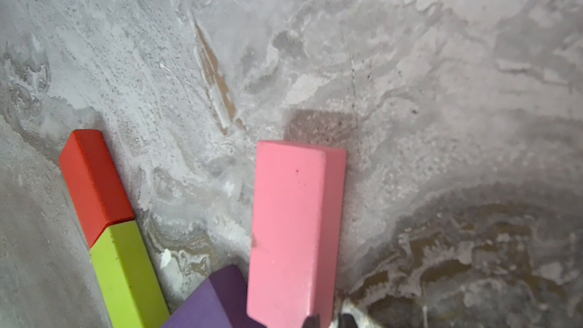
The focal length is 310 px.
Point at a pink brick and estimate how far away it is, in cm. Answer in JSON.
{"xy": [301, 173], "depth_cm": 9.8}
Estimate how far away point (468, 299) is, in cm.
8.9
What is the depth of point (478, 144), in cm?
8.6
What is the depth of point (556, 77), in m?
0.076
